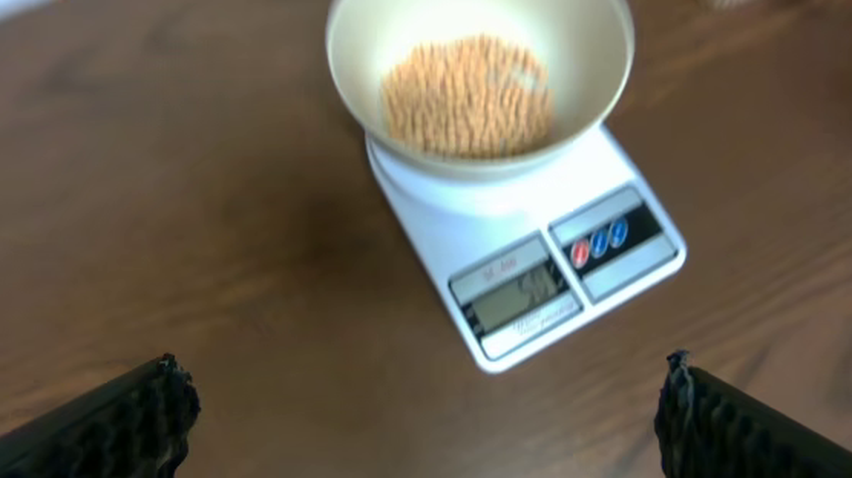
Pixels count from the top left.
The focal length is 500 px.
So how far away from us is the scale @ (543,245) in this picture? 310 mm.
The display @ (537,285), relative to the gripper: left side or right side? Right.
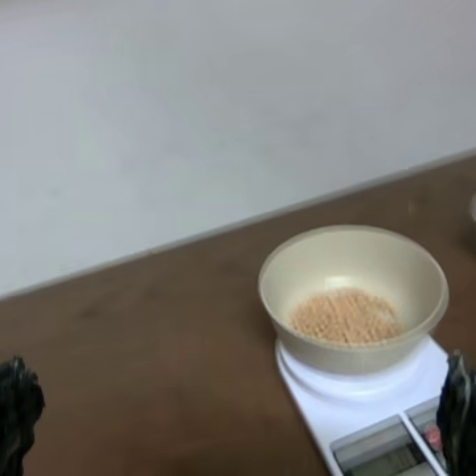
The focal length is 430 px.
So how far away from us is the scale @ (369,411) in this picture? 370 mm.
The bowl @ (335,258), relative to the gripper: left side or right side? Right.
